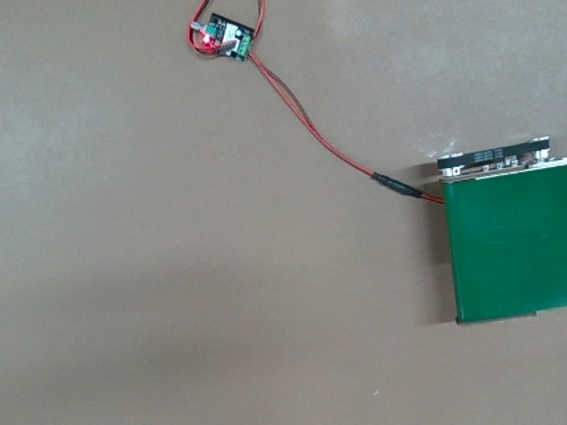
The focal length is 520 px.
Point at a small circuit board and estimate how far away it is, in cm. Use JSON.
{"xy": [225, 33], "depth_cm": 54.2}
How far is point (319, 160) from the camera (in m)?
0.578
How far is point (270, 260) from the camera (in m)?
0.605
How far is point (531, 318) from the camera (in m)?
0.612
